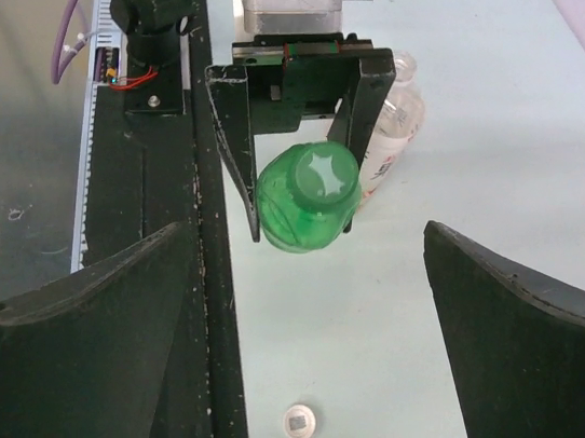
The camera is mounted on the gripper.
(1) Would a 50 millimeters advance of the gripper leave its fingertips short of the spot where they're even with the green cap @ (324,174)? Write 1 for yes and 0 for no.
Solution: 0
(2) Is the small white cap @ (298,421) more than 200 millimeters from the gripper's fingertips in a straight line? Write 1 for yes and 0 for no.
Solution: 1
(3) Does forward motion of 50 millimeters put the gripper's fingertips on the far side of the point level with the green bottle? Write 1 for yes and 0 for no.
Solution: 1
(4) Is the green cap @ (324,174) offset from the gripper's forward axis by more than 30 millimeters? Write 1 for yes and 0 for no.
Solution: 0
(5) Image-space vertical direction needed to move the small white cap @ (298,421) onto the green bottle: up or down?
Solution: up
